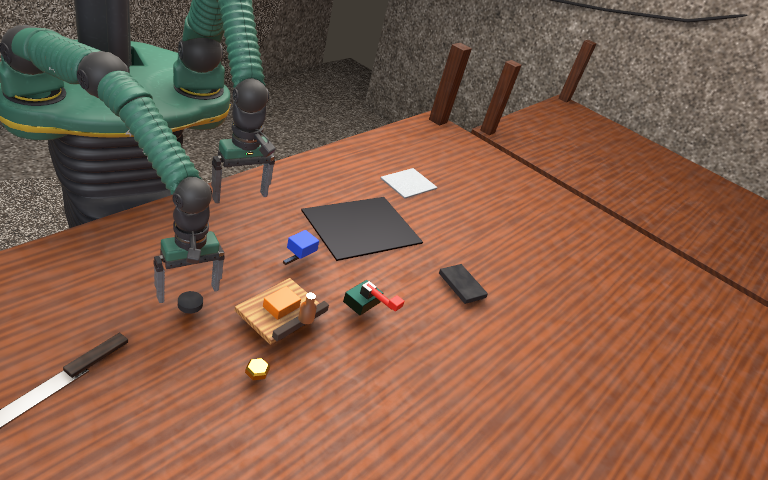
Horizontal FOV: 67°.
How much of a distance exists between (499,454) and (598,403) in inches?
13.33

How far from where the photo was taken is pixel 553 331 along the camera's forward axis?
159.7 cm

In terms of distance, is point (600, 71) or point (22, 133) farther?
point (600, 71)

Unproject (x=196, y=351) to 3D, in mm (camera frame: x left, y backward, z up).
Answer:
(410, -1270, -244)

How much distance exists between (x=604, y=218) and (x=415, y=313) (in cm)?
100.7

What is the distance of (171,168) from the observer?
3.653 feet

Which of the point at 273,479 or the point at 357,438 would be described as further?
the point at 357,438

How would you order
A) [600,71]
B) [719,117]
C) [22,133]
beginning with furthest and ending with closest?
1. [600,71]
2. [719,117]
3. [22,133]

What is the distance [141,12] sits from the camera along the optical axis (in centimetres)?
334.1

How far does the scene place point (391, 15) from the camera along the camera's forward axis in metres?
3.93

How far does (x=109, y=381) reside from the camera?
1.17m

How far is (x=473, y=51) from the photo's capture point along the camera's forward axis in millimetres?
3626

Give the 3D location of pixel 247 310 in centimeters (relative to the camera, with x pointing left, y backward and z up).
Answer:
(31.4, -133.8, -16.2)

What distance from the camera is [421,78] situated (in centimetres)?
394.9

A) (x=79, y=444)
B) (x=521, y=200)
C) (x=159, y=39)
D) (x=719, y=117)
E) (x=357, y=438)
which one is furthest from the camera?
(x=159, y=39)

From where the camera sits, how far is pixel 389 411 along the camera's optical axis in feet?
4.16

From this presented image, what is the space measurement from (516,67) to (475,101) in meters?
1.46

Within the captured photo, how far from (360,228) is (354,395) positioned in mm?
599

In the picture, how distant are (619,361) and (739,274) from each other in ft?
2.70

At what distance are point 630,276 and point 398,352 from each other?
0.93 meters

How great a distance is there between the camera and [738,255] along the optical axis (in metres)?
2.17

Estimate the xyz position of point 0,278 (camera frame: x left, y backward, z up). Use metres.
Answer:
(0.858, -1.300, -0.086)

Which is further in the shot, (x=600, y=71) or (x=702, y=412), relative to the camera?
(x=600, y=71)
